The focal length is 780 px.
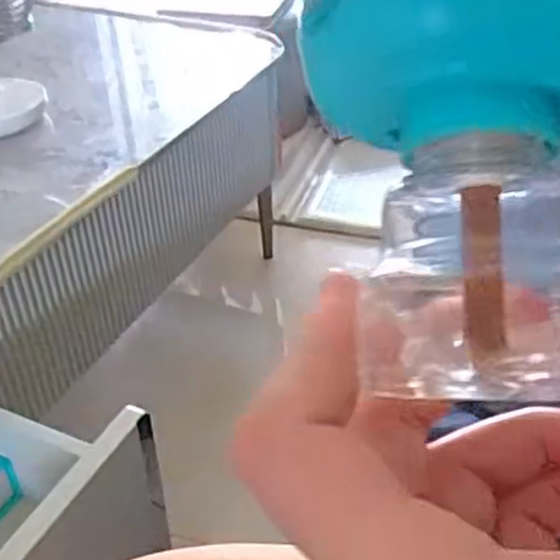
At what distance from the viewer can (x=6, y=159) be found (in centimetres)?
89.9

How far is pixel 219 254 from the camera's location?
1.400m

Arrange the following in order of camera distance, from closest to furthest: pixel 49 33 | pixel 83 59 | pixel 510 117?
1. pixel 510 117
2. pixel 83 59
3. pixel 49 33

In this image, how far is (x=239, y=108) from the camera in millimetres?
1063

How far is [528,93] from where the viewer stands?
5.21 inches

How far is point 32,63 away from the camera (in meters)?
1.151

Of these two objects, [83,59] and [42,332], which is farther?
[83,59]

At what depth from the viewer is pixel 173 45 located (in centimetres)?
127.4

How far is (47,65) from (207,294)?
1.492 ft

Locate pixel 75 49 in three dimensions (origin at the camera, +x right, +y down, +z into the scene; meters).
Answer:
(-0.321, -0.360, 1.227)

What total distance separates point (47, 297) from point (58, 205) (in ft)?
0.325

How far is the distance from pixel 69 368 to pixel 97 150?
0.260 metres

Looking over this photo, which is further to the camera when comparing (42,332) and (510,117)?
(42,332)

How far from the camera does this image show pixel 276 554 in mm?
383

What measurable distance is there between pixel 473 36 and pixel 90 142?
85.9 cm

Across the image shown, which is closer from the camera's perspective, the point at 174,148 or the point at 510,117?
the point at 510,117

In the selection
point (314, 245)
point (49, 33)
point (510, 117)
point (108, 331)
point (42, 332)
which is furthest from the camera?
point (314, 245)

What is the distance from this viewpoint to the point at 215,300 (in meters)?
1.356

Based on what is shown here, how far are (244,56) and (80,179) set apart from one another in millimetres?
532

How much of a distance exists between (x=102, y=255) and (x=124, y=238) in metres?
0.041

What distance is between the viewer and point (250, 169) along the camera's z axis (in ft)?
3.807

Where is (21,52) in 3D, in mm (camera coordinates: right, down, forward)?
(-383, -337, 1158)

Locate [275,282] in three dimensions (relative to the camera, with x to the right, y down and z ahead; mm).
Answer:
(-10, 5, 1416)
